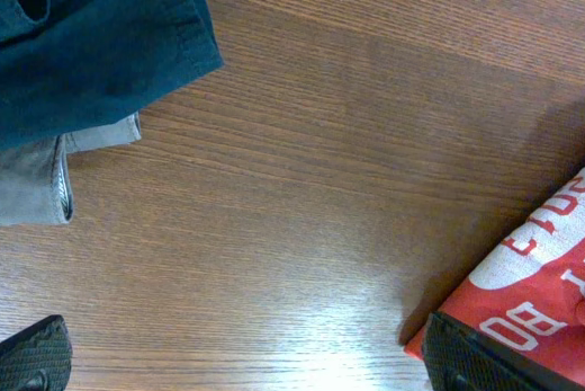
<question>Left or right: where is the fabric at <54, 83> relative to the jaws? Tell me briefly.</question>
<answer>The answer is left.</answer>
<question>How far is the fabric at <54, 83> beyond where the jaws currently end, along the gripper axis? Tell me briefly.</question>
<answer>91 millimeters along the approach axis.</answer>
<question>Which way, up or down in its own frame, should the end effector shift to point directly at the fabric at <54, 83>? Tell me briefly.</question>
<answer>You'd move up.</answer>
